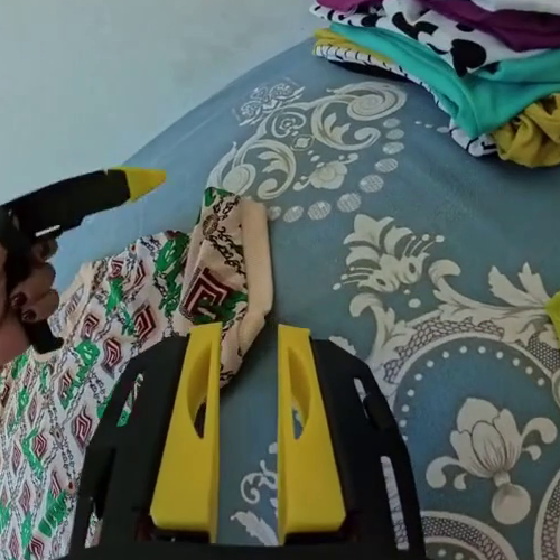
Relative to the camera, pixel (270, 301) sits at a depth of 7.7 inches.
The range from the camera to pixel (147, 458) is 2.4 inches.
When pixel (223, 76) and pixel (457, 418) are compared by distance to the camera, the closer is pixel (457, 418).
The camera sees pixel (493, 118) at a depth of 5.3 inches.
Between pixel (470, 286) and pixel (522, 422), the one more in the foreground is pixel (522, 422).
